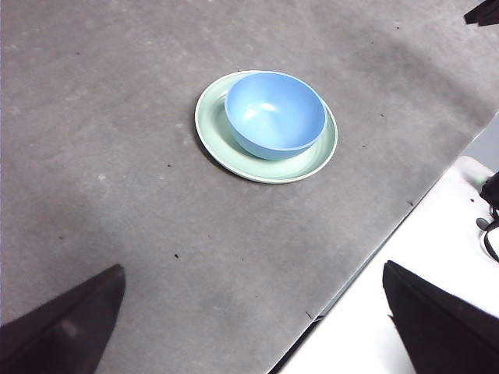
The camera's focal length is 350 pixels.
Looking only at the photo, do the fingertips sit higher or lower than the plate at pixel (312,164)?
lower
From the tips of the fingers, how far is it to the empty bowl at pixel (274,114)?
around 41.6 cm
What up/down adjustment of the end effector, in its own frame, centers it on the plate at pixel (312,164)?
7.1 cm down
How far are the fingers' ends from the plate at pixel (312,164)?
around 38.4 cm
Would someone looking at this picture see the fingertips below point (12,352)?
no
